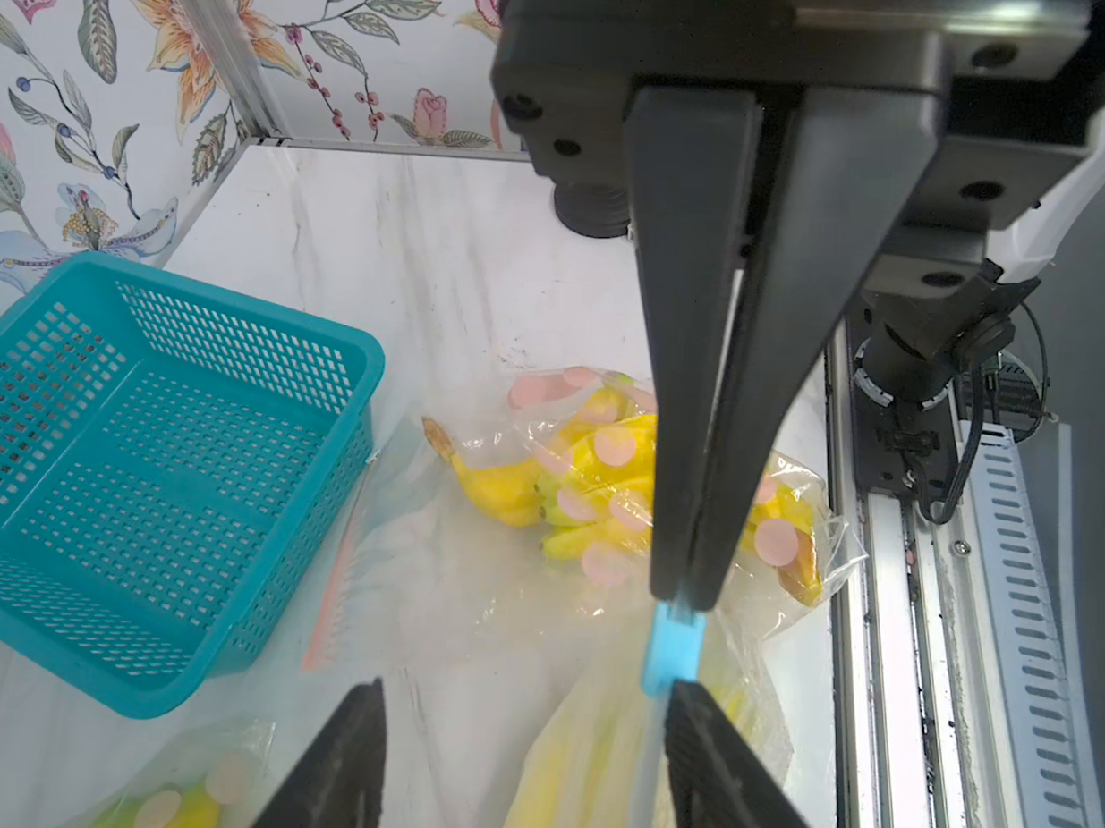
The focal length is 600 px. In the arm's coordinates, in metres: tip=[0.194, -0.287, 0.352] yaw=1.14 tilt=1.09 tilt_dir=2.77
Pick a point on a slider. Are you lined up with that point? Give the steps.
Slider: pixel (671, 648)
Spot straight below the gripper: (595, 807)
Offset right in the picture ~ 0.023 m
Offset up in the picture ~ 0.010 m
Picture right, in the arm's axes = (cos(yaw), sin(yaw)) = (cos(1.14), sin(1.14)) = (0.418, 0.909)
Picture up, in the arm's axes = (-sin(yaw), cos(yaw)) = (-0.909, 0.418)
Move = offset right * picture right + offset up * picture up = 0.023 * (0.418, 0.909) + 0.010 * (-0.909, 0.418) = (0.001, 0.025) m
New position = tip + move = (0.194, -0.287) + (0.001, 0.025) = (0.195, -0.262) m
Length of the move = sqrt(0.001**2 + 0.025**2) = 0.025 m
Lined up (within 0.02 m)? 0.025 >= 0.02, so no
